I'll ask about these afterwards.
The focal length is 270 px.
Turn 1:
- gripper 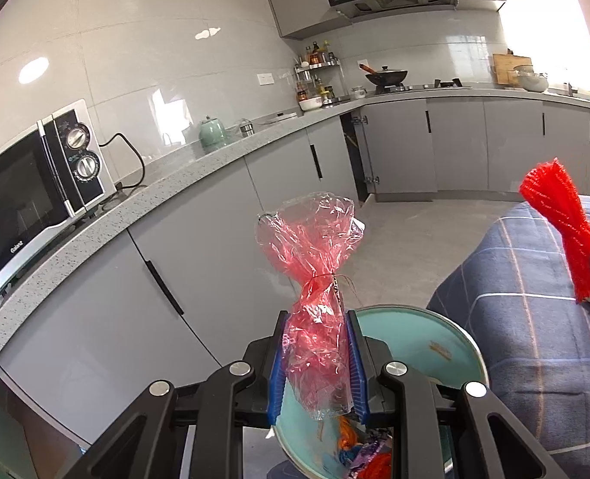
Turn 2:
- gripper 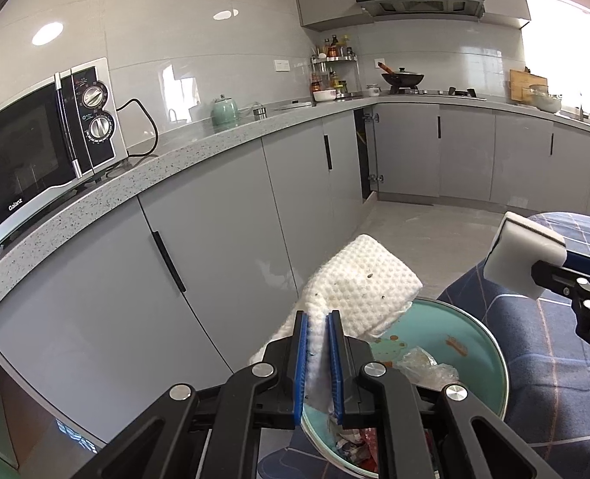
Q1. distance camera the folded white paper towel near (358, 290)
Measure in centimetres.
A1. roughly 12.8 cm

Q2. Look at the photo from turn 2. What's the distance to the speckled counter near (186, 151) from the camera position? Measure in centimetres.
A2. roughly 47.8 cm

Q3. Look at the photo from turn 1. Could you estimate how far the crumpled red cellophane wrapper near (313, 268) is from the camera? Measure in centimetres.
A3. roughly 13.5 cm

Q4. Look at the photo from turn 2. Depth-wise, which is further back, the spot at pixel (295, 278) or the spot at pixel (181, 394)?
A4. the spot at pixel (295, 278)

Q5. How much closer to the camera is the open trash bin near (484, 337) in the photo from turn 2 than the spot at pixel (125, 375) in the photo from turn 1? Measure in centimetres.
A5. 18.9 cm

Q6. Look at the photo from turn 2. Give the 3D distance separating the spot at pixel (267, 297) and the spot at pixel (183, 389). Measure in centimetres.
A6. roughly 78.0 cm

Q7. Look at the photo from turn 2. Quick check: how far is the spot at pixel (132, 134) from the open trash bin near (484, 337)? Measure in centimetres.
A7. roughly 120.8 cm

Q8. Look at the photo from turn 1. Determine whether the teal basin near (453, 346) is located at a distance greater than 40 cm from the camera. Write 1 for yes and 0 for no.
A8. 0

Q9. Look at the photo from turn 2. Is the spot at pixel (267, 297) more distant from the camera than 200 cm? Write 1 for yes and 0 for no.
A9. 0

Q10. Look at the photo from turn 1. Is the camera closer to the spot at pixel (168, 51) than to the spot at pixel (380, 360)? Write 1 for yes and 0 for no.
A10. 0

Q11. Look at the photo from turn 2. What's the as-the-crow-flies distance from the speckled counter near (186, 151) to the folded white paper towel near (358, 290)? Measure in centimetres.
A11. roughly 47.3 cm

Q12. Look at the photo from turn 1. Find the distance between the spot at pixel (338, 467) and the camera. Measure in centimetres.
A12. roughly 26.5 cm

